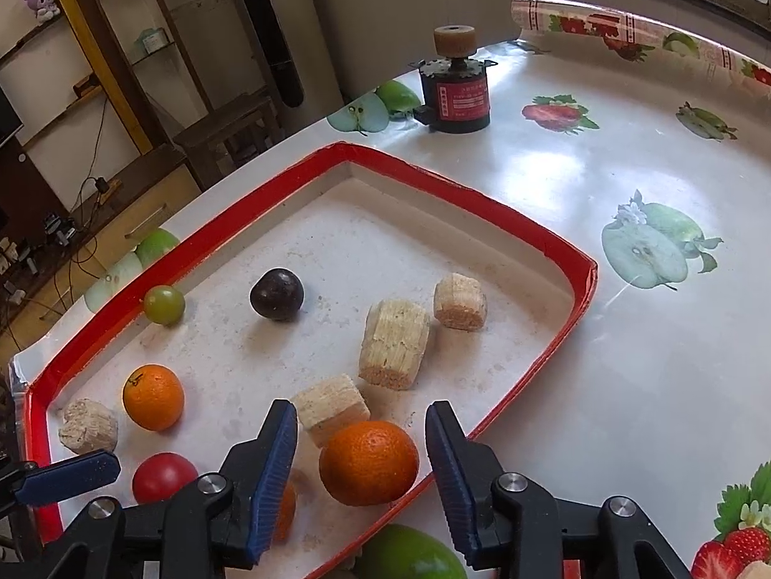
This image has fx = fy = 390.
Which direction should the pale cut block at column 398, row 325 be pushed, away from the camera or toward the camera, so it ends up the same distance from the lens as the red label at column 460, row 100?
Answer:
Away from the camera
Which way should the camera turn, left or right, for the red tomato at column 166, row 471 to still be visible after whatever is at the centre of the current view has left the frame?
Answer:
Left
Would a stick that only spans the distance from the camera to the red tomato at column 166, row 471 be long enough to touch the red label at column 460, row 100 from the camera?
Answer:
No
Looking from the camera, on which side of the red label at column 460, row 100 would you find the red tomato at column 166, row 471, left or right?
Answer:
Left
